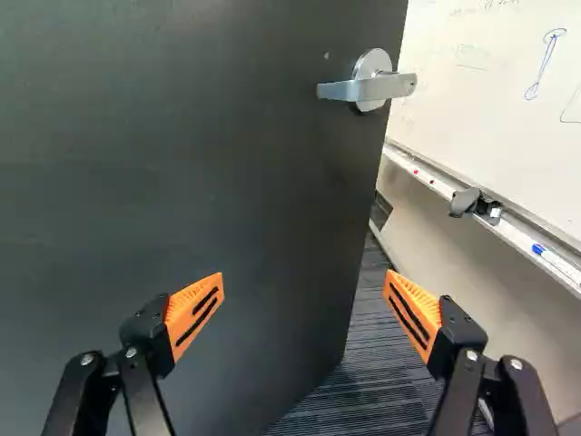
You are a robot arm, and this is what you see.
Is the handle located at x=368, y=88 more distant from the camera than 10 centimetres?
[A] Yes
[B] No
A
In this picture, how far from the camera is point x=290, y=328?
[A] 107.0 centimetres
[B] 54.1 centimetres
B
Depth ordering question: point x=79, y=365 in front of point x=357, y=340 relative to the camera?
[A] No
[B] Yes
B
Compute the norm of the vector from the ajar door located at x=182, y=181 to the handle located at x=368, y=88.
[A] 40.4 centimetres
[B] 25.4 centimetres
B
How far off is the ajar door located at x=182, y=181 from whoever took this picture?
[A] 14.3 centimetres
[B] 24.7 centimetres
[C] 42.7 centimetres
B
